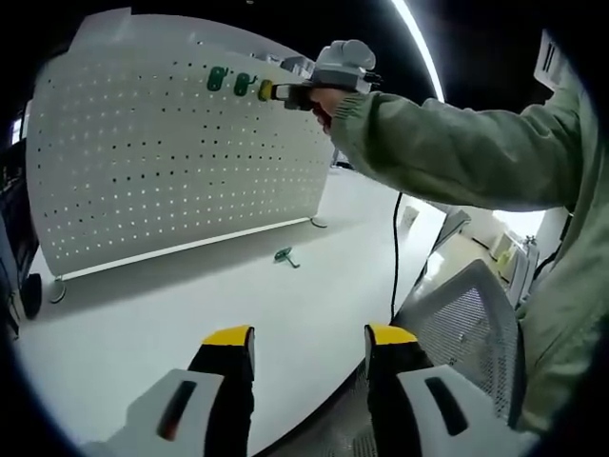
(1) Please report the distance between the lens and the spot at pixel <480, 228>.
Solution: The depth is 376.0 cm.
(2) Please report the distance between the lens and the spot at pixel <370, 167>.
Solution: The depth is 21.6 cm.
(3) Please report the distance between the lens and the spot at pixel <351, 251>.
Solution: The depth is 50.2 cm.
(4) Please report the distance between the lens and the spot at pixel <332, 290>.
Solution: The depth is 35.4 cm.
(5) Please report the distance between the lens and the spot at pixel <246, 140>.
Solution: The depth is 33.5 cm.
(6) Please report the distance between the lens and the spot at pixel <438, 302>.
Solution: The depth is 26.8 cm.
